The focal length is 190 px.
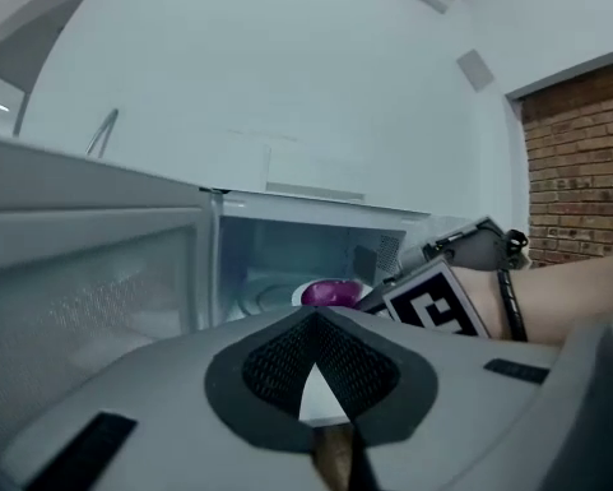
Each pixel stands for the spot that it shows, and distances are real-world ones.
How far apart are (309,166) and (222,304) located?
1.441 ft

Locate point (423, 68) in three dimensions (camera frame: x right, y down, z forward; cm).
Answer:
(55.4, -80.3, 57.2)

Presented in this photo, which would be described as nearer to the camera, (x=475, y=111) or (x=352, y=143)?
(x=352, y=143)

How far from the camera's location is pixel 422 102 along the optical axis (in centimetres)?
59.7

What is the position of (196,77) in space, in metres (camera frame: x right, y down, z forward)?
(-0.374, -0.539, 0.437)

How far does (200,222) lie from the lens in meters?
0.190

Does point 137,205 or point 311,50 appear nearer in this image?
point 137,205

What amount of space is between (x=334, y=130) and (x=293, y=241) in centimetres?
38.8

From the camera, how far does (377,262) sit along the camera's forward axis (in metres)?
0.377

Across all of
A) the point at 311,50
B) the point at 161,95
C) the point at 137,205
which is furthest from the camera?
the point at 311,50

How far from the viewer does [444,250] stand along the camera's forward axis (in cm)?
16.5

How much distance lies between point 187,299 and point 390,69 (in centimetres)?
97.4

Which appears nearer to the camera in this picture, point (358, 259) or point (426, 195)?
point (358, 259)

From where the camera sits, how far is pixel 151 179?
9.8cm

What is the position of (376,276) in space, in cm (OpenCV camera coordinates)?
(14.2, 6.5, 38.1)

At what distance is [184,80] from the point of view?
0.430 m

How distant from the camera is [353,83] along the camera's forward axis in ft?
1.752

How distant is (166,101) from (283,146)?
43.2cm

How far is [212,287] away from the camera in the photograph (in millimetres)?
249

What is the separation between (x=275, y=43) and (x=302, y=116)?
32.3 cm

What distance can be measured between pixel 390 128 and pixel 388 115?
0.053 meters

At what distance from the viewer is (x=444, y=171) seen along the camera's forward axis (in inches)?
26.26

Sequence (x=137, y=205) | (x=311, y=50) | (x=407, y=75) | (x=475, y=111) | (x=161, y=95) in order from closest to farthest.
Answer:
(x=137, y=205), (x=161, y=95), (x=311, y=50), (x=407, y=75), (x=475, y=111)
